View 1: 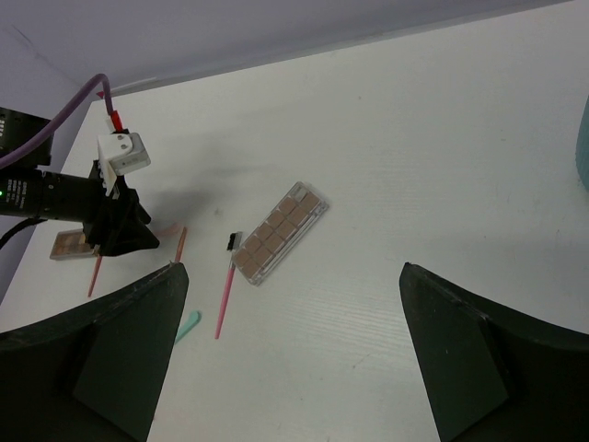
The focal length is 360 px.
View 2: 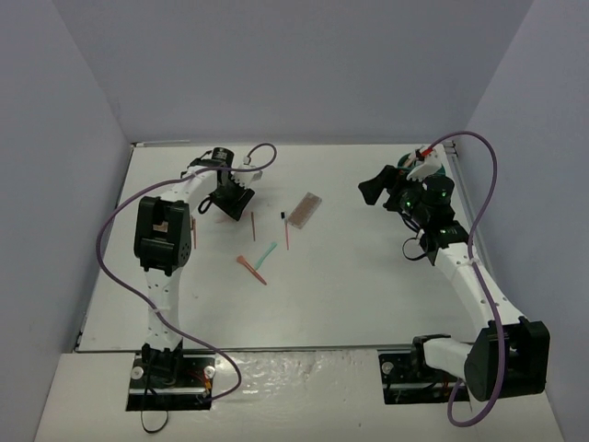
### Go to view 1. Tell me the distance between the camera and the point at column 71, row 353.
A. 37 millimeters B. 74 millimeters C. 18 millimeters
B

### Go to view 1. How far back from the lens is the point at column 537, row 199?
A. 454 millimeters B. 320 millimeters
B

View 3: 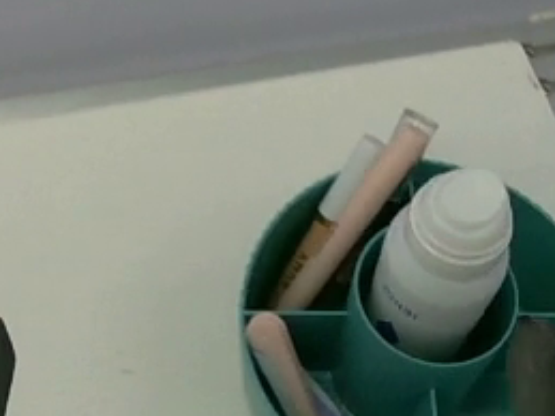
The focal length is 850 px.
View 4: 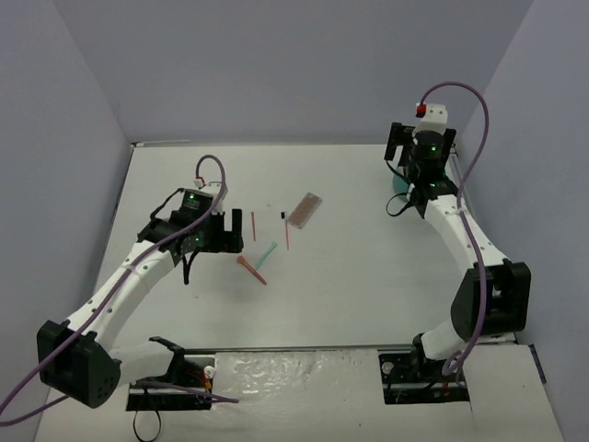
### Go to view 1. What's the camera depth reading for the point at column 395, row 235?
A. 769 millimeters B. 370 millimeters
B

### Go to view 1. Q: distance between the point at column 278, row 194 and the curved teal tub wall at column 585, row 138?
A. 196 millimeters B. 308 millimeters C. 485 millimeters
B

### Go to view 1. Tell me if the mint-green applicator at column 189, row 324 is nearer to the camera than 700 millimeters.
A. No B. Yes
B

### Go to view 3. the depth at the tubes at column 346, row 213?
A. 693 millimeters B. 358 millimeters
B

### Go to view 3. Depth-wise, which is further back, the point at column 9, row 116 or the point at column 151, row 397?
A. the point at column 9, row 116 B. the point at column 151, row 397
A

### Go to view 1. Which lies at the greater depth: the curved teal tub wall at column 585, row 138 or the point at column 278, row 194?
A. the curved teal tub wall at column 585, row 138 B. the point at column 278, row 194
B

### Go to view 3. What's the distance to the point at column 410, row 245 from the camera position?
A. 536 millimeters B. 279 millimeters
B

